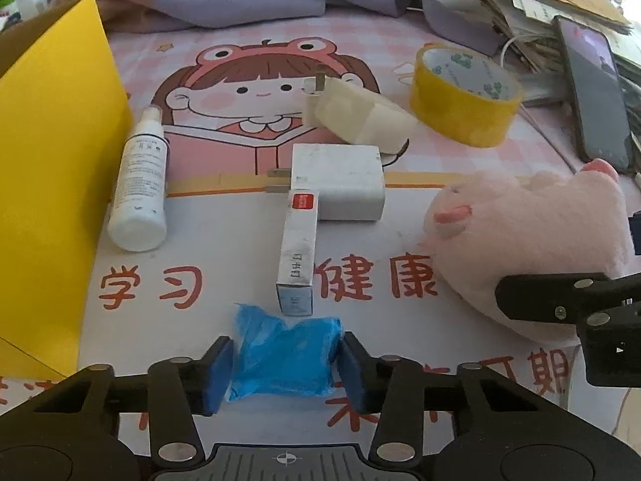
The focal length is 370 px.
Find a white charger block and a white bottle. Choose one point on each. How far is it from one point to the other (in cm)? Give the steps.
White charger block: at (346, 175), depth ≈ 19.1 cm
White bottle: at (135, 227), depth ≈ 18.1 cm
Gap across the image ≈ 11.3 cm
Depth gap = 19.1 - 18.1 = 1.0 cm
Total distance = √(gap across the image² + depth gap²) = √(11.3² + 1.0²) = 11.3 cm
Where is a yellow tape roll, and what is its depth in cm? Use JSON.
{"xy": [462, 94], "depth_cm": 21.7}
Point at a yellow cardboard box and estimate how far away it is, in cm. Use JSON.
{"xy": [5, 146], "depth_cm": 11.8}
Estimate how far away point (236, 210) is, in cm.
21.3
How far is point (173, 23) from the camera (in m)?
0.36
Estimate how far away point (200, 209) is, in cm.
21.5
